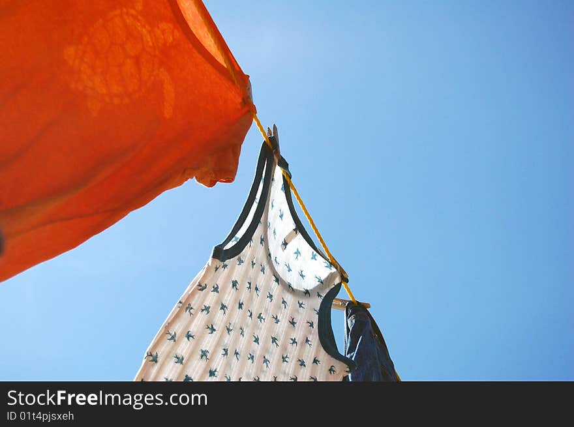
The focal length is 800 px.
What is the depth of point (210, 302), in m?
1.40
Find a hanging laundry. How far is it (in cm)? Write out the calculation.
Location: (256, 301)
Endpoints: (214, 379), (287, 166)
Span in pixels = √((287 − 214)² + (379 − 166)²) = 225 px
Real span ≈ 42.5 cm
Distance = focal length × real span ÷ span in pixels = 800 × 42.5 ÷ 225 = 151.1 cm
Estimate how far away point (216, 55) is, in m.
1.54
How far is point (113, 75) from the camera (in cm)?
131.8
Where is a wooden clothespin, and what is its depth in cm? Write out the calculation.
Location: (344, 303)
Endpoints: (332, 303), (370, 304)
Span in pixels = √((370 − 332)² + (304 − 303)²) = 38 px
Real span ≈ 8.6 cm
Distance = focal length × real span ÷ span in pixels = 800 × 8.6 ÷ 38 = 181.1 cm
